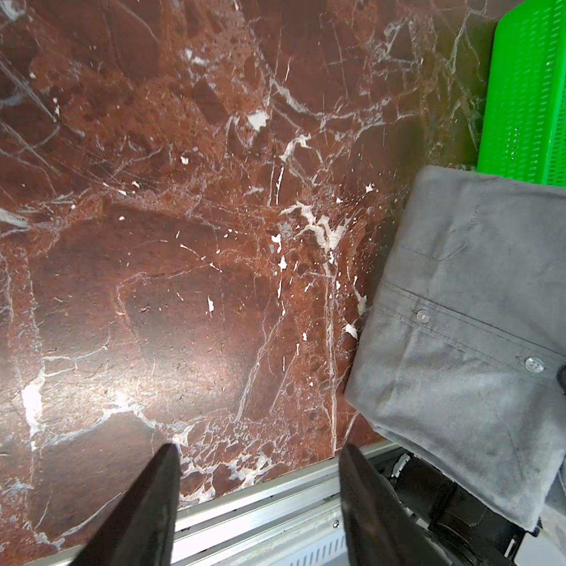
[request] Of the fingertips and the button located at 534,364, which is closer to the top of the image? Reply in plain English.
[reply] The button located at 534,364 is closer to the top edge than the fingertips.
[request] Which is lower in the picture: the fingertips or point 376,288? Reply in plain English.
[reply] In the picture, the fingertips appear lower than point 376,288.
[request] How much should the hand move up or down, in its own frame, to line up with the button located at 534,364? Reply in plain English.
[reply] Move 3.3 inches down.
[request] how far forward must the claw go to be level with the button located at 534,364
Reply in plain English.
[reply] That'd be 5.5 inches.
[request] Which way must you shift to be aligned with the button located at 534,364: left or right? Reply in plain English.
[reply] Looks like right.
